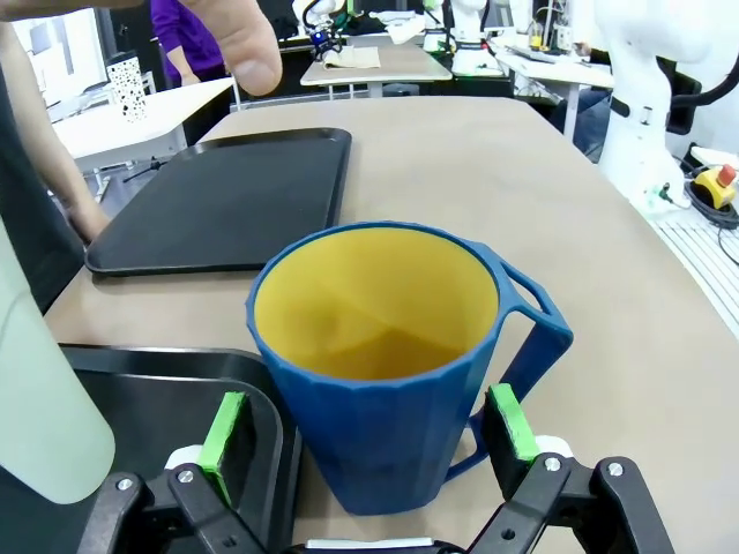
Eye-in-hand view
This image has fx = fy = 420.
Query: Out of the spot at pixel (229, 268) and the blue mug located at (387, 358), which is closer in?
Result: blue mug located at (387, 358)
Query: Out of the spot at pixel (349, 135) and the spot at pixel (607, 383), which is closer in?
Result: spot at pixel (607, 383)
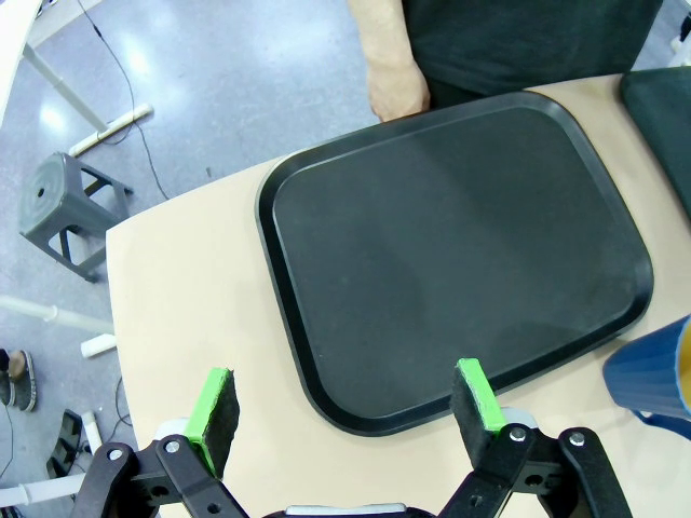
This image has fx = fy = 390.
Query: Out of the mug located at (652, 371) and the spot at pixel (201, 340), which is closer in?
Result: mug located at (652, 371)
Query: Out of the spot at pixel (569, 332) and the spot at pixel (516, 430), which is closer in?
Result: spot at pixel (516, 430)
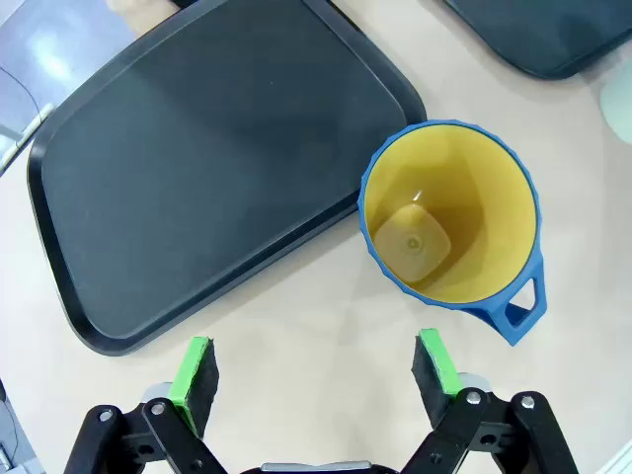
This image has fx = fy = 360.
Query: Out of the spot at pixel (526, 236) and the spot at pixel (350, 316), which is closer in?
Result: spot at pixel (526, 236)
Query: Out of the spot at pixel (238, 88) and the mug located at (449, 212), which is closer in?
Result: mug located at (449, 212)
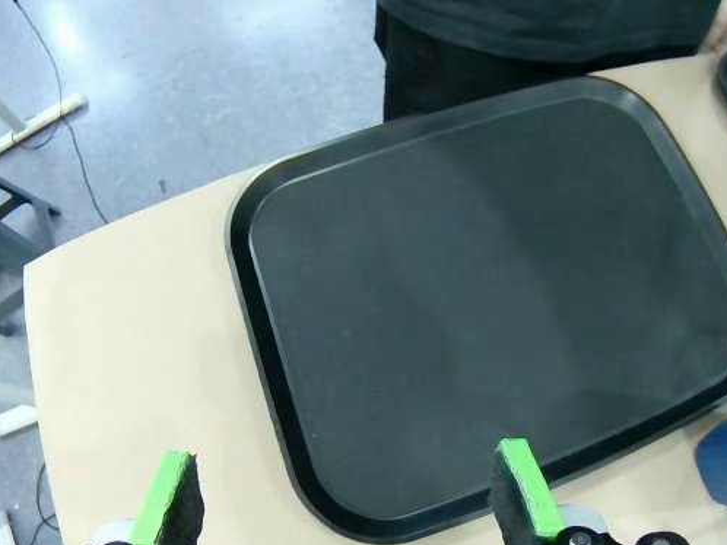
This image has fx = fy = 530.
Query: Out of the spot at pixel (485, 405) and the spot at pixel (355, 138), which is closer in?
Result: spot at pixel (485, 405)
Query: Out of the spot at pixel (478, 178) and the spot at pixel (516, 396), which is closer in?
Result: spot at pixel (516, 396)
